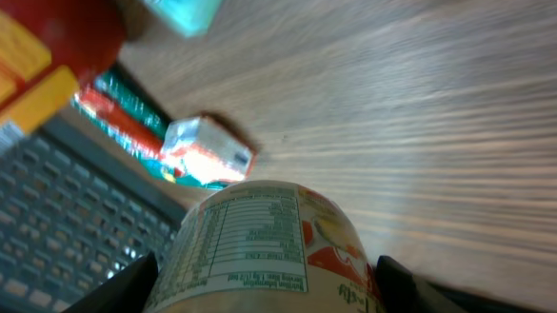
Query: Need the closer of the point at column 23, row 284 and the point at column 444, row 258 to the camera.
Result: The point at column 444, row 258.
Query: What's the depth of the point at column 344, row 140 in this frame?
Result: I'd say 18.3 cm.
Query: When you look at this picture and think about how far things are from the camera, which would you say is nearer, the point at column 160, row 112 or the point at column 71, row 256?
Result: I'd say the point at column 160, row 112.
